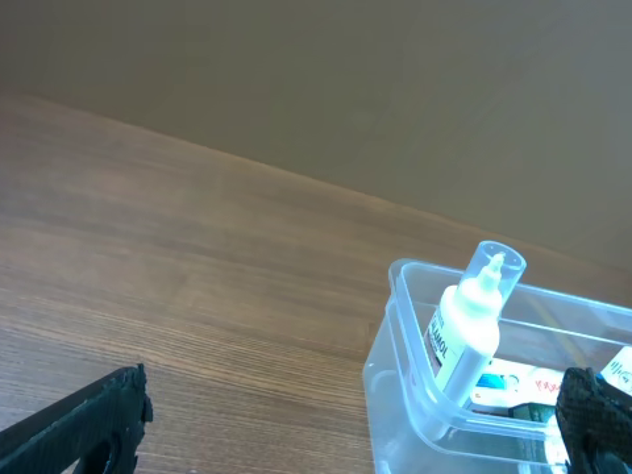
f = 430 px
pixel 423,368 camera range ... 21 centimetres
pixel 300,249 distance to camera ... 46 centimetres
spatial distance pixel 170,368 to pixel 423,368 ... 17 centimetres
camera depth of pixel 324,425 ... 28 centimetres
